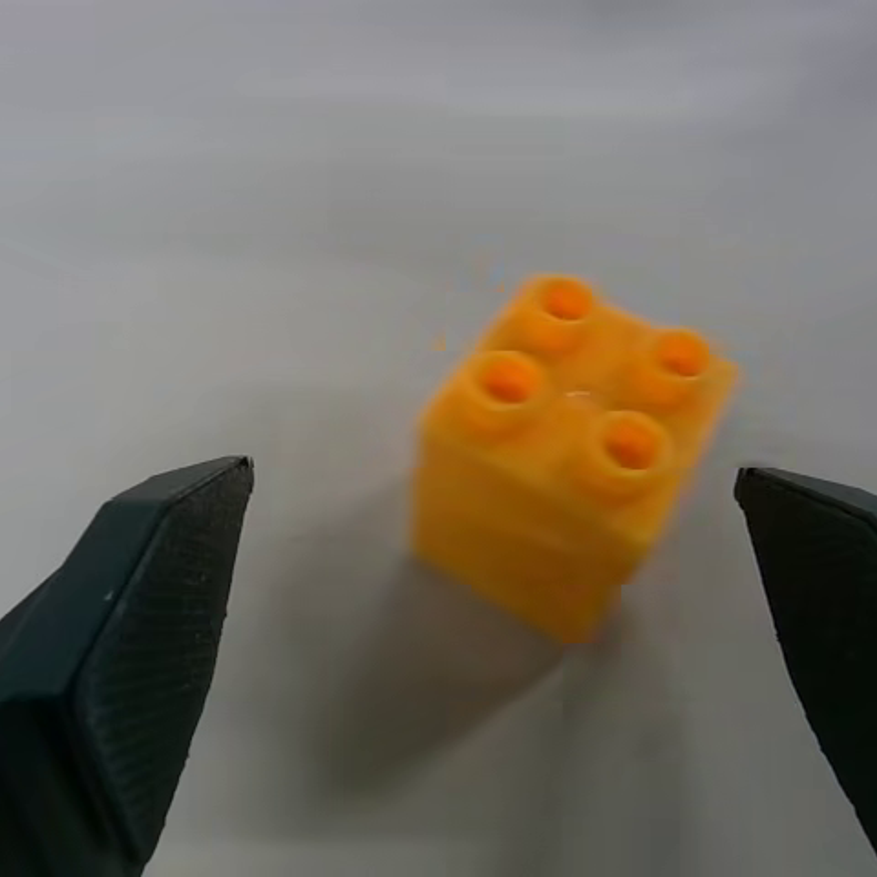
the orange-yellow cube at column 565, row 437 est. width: 3.3cm
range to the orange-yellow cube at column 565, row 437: 9.3cm
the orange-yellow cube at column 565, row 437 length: 4.8cm
